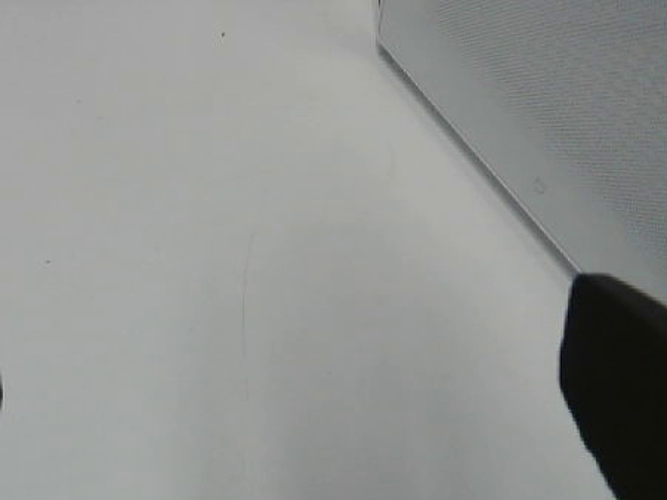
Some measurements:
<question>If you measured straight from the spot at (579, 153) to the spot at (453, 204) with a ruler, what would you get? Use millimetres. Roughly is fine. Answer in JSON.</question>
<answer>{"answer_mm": 106}</answer>
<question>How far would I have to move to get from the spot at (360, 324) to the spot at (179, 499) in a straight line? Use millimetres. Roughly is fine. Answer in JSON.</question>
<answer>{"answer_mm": 137}</answer>
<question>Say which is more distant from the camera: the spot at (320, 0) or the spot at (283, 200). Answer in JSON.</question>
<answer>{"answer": "spot at (320, 0)"}</answer>
